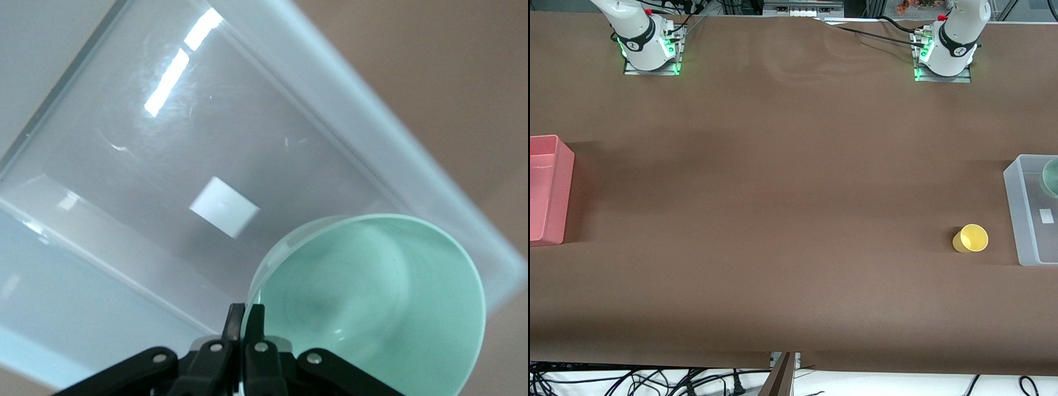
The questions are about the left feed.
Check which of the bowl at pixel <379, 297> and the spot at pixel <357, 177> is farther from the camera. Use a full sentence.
In this photo, of the bowl at pixel <379, 297> and the spot at pixel <357, 177>, the more distant one is the spot at pixel <357, 177>.
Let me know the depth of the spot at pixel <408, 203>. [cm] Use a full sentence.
The camera sees the spot at pixel <408, 203> at a depth of 28.8 cm.
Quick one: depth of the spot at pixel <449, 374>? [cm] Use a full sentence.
The spot at pixel <449, 374> has a depth from the camera of 17.8 cm.
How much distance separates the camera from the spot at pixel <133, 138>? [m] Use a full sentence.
Relative to the camera, the spot at pixel <133, 138> sits at a depth of 0.245 m.
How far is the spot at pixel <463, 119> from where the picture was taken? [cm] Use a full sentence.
The spot at pixel <463, 119> is at a depth of 27.3 cm.
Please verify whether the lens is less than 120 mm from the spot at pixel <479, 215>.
no
